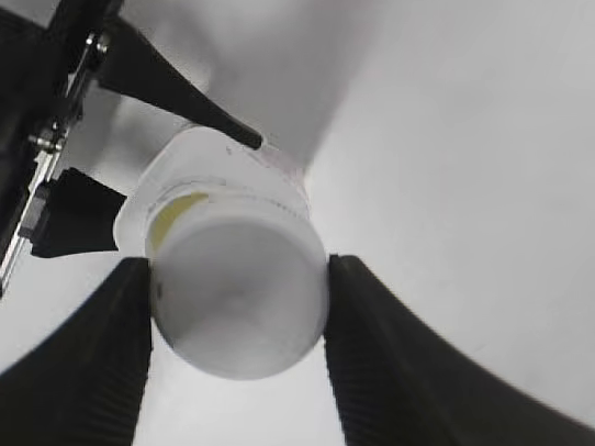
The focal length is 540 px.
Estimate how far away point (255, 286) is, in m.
0.118
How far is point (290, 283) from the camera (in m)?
0.118
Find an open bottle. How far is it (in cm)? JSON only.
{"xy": [222, 176], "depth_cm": 17.3}
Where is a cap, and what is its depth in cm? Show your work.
Position in the image: (238, 293)
Opposite edges: (239, 196), (239, 378)
Size in the image = 378 - 196 = 182 px
True size ≈ 4.1 cm
Distance from the camera = focal length * true size / size in the image = 540 * 4.1 / 182 = 12.2 cm
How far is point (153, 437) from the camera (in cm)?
32.2
